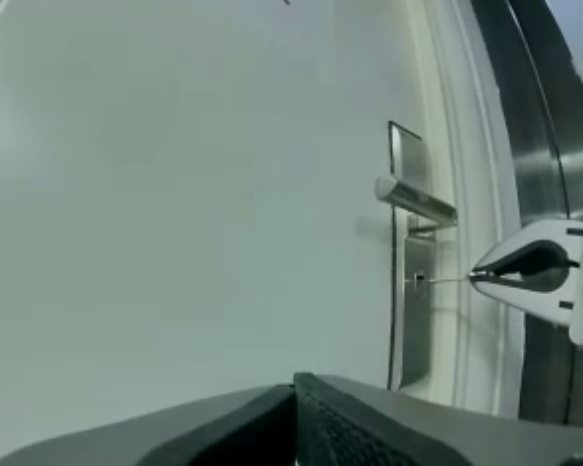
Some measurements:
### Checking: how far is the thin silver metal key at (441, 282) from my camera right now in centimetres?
35.7

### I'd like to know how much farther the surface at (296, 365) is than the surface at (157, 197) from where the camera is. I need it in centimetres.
4.1

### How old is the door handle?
Can't tell from the photo.

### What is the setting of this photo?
It is a close view of a closed, pale door and its frame, with dark, shiny panels beside it.

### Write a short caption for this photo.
A robot gripper holds a thin key at the lock of a pale door with a metal lever handle.

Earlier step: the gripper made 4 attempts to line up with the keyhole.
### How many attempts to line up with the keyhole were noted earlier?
The earlier step noted 4 attempts.

